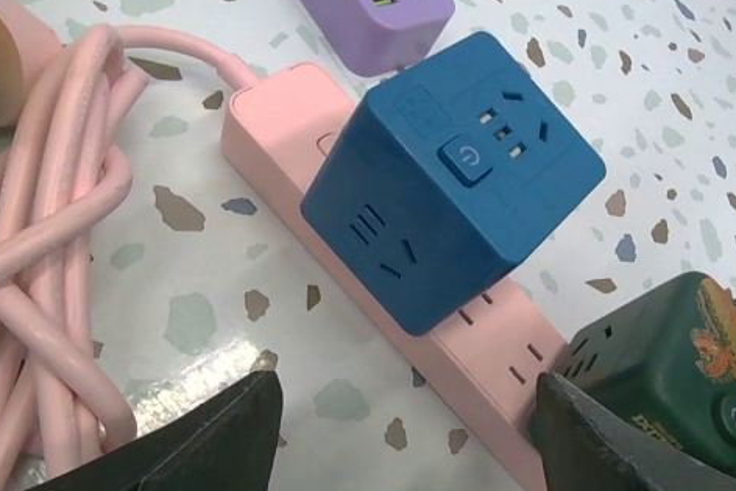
**To get to the pink power strip, must the green cube socket move right or left in the picture?**
Left

**For the plug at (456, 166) to end up at the green cube socket, does it shift right or left?**
Right

**Up or down in the image: which way must the plug move to reach the green cube socket?**
Down

